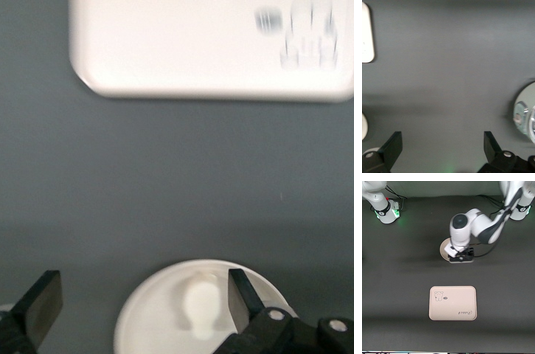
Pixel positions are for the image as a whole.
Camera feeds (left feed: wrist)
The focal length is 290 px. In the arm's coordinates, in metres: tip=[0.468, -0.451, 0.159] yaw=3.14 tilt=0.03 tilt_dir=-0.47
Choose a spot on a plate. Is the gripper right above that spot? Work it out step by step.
Plate: pixel (169, 314)
Where the gripper would land: (157, 224)
Error right in the image ~ 0.010 m
Error up in the image ~ -0.102 m
Image right, in the arm's axes = (cos(yaw), sin(yaw)) = (cos(3.14), sin(3.14)) = (-1.000, 0.002)
Image up, in the arm's axes = (-sin(yaw), cos(yaw)) = (-0.002, -1.000)
Move = error right * image right + error up * image up = 0.010 * (-1.000, 0.002) + (-0.102) * (-0.002, -1.000) = (-0.010, 0.102) m
Target = tip + move = (0.468, -0.451) + (-0.010, 0.102) = (0.458, -0.349) m
Length of the move = sqrt((-0.010)**2 + 0.102**2) = 0.102 m
Lined up (within 0.02 m)? 0.102 >= 0.02, so no
